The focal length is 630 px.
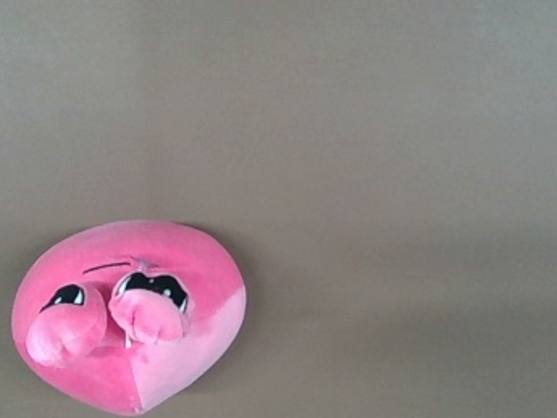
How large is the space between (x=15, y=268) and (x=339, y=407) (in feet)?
1.095

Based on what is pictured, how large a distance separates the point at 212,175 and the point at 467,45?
250mm

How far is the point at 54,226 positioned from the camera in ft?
1.822

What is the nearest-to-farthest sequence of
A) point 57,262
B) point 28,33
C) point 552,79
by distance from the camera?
point 57,262, point 28,33, point 552,79

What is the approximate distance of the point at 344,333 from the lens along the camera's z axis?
59.1 cm

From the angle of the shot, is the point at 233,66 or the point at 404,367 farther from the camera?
the point at 404,367

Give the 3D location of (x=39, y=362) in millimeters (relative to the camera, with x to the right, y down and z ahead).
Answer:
(-154, 99, 389)

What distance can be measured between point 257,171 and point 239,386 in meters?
0.205

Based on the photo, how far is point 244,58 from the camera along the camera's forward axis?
54.9cm

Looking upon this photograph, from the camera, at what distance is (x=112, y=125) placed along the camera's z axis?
1.795 ft

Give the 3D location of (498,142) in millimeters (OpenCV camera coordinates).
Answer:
(195, -59, 579)

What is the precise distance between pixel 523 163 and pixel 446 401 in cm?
23.5

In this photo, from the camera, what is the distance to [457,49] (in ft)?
1.849

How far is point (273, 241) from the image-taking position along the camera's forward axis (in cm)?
57.4

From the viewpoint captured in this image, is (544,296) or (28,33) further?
(544,296)

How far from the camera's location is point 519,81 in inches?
22.54

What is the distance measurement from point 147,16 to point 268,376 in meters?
0.346

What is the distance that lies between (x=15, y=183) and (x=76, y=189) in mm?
56

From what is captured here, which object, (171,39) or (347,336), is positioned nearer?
(171,39)

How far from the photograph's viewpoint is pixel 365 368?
1.962 ft

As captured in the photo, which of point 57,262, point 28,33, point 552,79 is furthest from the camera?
point 552,79

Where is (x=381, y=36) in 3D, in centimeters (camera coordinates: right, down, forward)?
(8.9, -15.0, 55.7)

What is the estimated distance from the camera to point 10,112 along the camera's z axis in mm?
538
